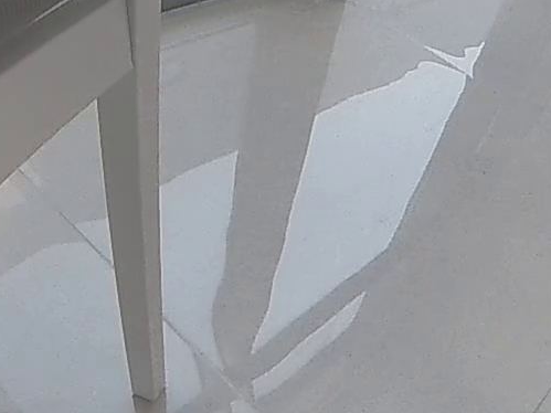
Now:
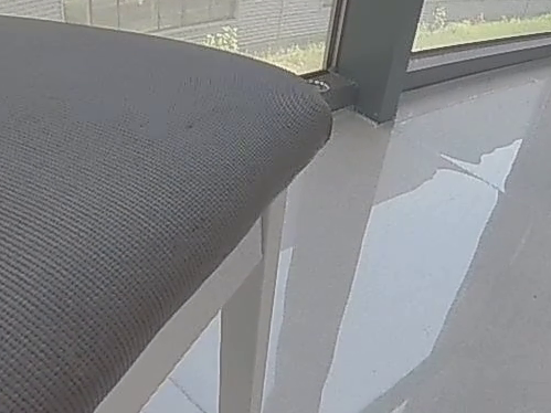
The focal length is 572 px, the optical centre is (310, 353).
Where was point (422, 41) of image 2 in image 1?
out of view
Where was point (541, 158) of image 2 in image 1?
[503, 41]
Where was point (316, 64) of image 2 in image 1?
out of view
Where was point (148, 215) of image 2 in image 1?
out of view
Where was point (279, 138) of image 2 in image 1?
out of view
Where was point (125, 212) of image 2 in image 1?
out of view
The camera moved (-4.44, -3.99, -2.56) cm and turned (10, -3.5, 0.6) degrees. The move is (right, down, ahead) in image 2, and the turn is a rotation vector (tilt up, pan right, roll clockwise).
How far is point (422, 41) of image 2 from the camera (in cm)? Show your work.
Same point in image 1: out of view, so can't triangulate
Depth by eye ≈ 140.3 cm
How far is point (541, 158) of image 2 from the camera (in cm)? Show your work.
Same point in image 1: (503, 41)
Lens distortion: too large to triangulate
Depth by eye ≈ 125.7 cm
